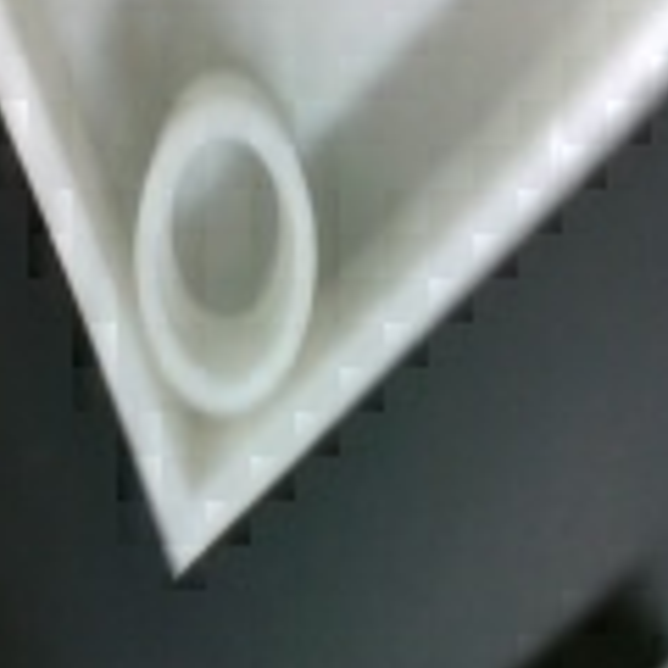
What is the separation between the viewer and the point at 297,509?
0.20 meters

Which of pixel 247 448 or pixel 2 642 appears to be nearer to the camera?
pixel 247 448

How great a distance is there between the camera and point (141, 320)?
0.17m

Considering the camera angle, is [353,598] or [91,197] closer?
[91,197]

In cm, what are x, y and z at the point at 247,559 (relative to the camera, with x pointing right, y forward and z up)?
(-1.9, 19.6, -2.9)

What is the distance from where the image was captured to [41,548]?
189 millimetres

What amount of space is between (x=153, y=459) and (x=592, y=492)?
4.01 inches

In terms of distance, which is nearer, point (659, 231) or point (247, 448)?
point (247, 448)

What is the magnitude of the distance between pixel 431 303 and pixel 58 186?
68 mm

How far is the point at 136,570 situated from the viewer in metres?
0.19

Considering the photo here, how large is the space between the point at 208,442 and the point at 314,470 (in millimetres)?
37

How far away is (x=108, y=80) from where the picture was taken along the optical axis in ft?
0.57

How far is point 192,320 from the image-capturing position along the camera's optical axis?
0.17 m

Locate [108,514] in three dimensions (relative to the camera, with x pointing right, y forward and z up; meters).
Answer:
(-0.050, 0.190, -0.022)

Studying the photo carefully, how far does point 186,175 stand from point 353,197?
0.04 m

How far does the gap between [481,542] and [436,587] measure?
0.01 metres

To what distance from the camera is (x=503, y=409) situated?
19.7 centimetres

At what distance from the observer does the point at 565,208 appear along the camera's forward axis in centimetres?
19.2

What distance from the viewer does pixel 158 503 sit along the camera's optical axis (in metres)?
0.16

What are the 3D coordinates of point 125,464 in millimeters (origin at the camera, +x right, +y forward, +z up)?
(-46, 189, -16)
